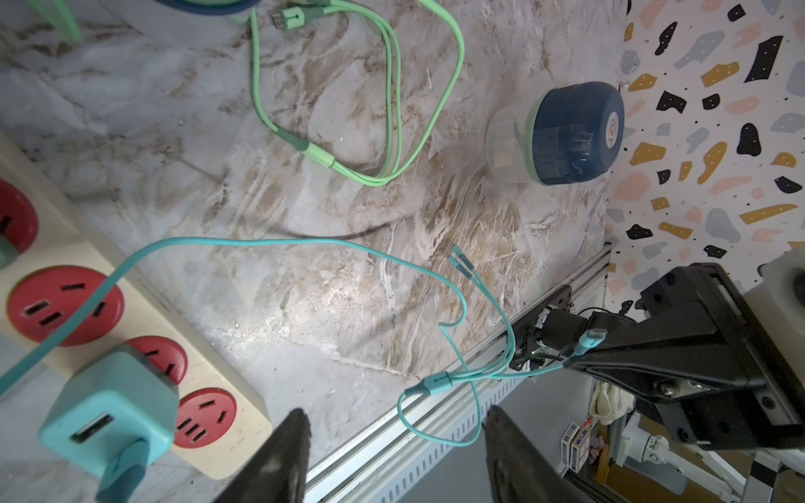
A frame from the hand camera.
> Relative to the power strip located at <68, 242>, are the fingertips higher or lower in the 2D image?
Lower
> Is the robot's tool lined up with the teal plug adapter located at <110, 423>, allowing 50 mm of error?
No
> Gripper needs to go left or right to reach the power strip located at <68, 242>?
Left
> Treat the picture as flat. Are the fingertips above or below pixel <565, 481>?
Above
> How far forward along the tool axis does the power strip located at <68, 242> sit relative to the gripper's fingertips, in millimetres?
57 mm
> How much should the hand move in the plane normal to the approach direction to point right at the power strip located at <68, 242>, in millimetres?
Left by 151 mm; up by 37 mm
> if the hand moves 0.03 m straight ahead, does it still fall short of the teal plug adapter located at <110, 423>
No
